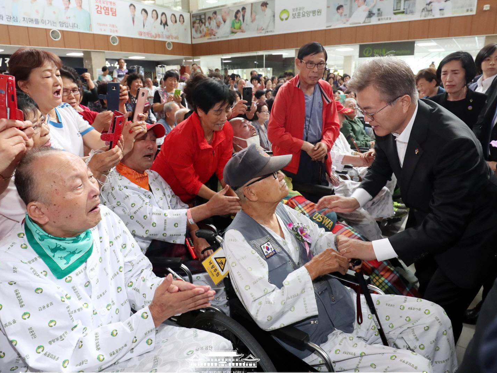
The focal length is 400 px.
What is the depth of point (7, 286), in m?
0.95
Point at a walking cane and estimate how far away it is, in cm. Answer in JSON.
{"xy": [368, 298], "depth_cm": 127.5}
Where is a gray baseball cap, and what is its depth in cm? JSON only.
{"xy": [252, 165], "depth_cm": 134.3}
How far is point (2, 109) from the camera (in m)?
0.98
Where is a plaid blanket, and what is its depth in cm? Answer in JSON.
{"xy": [371, 267], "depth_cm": 170.4}
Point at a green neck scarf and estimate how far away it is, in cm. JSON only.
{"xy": [59, 249], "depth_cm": 104.0}
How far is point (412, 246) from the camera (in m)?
1.34
